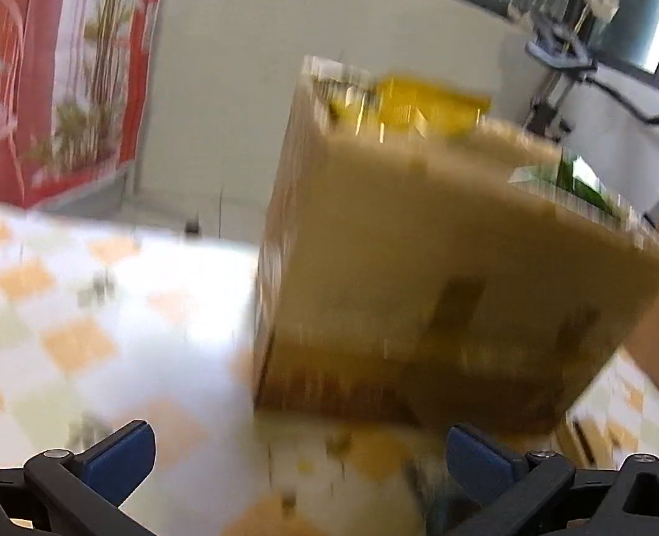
I'm checking: point (292, 85) further than 31in from the camera?
=> yes
Which is the closer of the two, point (483, 179) or point (49, 480)?
=> point (49, 480)
Camera-to-point (96, 335) range?
=> 13.6in
point (600, 417) further than 10in from cam
=> yes
Point (194, 125) is how far from the camera?
=> 60.8in
How much distance separates the camera from point (439, 283)?
=> 10.9in
